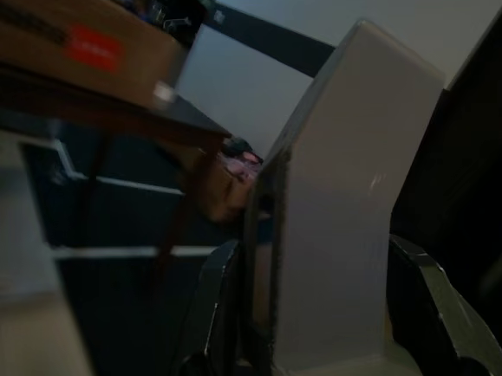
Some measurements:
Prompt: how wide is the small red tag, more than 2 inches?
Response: Yes

